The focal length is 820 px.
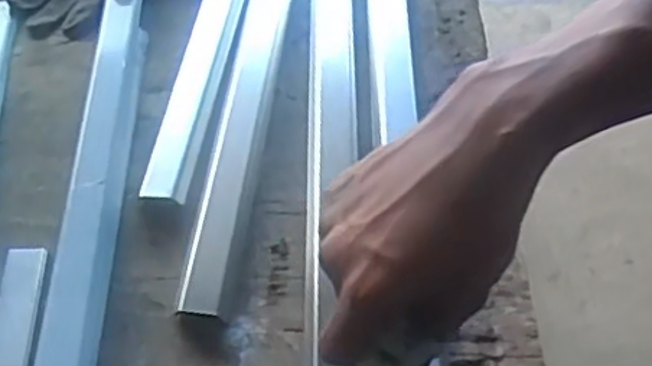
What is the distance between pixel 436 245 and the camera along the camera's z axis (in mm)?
373

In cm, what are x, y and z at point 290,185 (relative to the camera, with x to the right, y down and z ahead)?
(-3.2, 0.2, 71.0)

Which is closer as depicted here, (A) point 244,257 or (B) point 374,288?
(B) point 374,288

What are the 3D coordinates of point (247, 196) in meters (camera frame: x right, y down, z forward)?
(-0.068, 0.012, 0.701)

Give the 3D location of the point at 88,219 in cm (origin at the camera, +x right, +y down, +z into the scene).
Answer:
(-19.8, 3.1, 66.5)

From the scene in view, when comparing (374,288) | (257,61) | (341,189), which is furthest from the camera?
(257,61)

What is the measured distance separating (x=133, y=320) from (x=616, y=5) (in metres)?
0.41

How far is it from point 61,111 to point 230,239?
0.23m

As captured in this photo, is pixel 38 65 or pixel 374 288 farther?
pixel 38 65

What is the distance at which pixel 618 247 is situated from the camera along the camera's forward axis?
1668 millimetres

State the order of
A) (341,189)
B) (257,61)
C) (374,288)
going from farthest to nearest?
(257,61) → (341,189) → (374,288)

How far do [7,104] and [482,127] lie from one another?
54.3 centimetres

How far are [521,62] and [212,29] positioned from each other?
49.4cm

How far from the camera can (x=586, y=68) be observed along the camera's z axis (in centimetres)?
37.5

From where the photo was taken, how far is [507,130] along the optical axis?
36.5cm

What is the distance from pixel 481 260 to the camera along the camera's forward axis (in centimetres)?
38.5

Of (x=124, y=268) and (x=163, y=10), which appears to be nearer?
(x=124, y=268)

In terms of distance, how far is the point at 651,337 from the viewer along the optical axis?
5.102 ft

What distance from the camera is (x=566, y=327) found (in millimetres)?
1534

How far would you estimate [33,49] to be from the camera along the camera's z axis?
0.82 meters

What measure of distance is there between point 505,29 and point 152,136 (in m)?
1.46

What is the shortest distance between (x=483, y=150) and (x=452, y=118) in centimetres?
2.4

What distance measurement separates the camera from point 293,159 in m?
0.73
